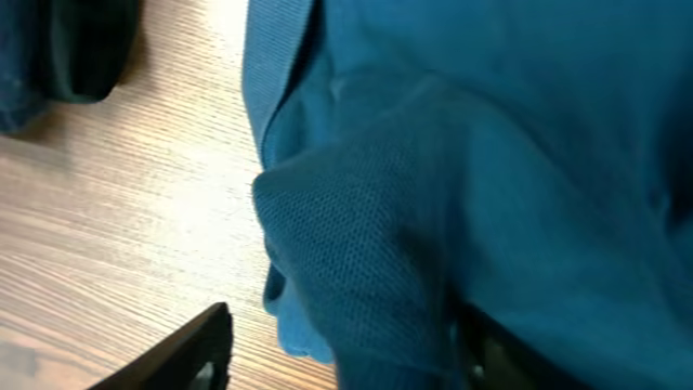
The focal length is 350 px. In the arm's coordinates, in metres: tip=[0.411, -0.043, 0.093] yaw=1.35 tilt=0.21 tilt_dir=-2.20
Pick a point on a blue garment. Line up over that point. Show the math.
Blue garment: pixel (23, 103)
Where the gripper would land: (382, 190)
Error right in the picture ≈ -0.164 m
Error up in the picture ≈ 0.045 m
Picture right, in the arm's axes = (cos(yaw), sin(yaw)) = (cos(1.35), sin(1.35)) = (0.219, 0.976)
Picture up, in the arm's axes = (-sin(yaw), cos(yaw)) = (-0.976, 0.219)
Move = error right * picture right + error up * picture up = -0.164 * (0.219, 0.976) + 0.045 * (-0.976, 0.219) = (-0.080, -0.150) m
Goal = tip + move = (0.411, -0.043) + (-0.080, -0.150) = (0.331, -0.193) m
Distance to move = sqrt((-0.080)^2 + (-0.150)^2) = 0.170 m
Lined up before the move (within 0.02 m)? 0.170 >= 0.02, so no
